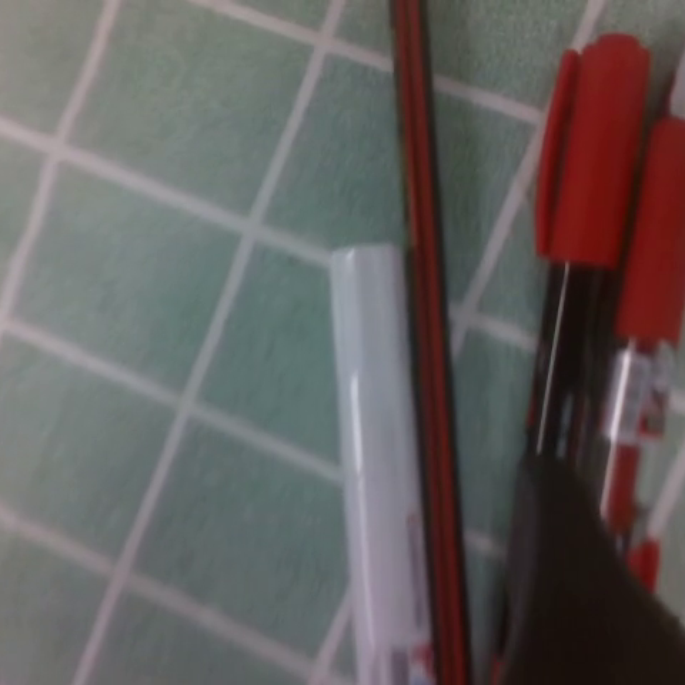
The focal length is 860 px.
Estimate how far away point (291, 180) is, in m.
0.189
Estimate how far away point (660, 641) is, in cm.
6.9
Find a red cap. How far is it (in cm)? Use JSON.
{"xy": [591, 141], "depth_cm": 16.2}
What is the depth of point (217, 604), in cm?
19.5
